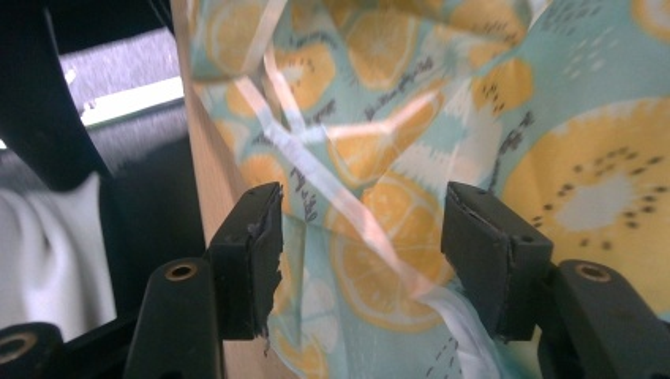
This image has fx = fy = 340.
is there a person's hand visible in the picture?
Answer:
no, there isn't
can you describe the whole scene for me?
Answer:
a fruit-patterned fabric item with pale straps is spread over a wooden surface, with two black gripper fingers reaching in from the bottom. to the left, past the edge of the wood, there are dark shapes, a grey floor and some white material. the lighting is fairly dim and the image is a bit blurry.
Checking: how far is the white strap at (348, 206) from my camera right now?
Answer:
about 12.7 centimeters
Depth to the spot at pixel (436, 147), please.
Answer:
about 13.6 centimeters
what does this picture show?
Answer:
a black two-fingered gripper is over a blue-green fabric item printed with yellow fruit and trimmed with pale straps.
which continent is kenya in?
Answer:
africa
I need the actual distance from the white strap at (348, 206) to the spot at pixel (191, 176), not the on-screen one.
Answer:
about 19.5 centimeters
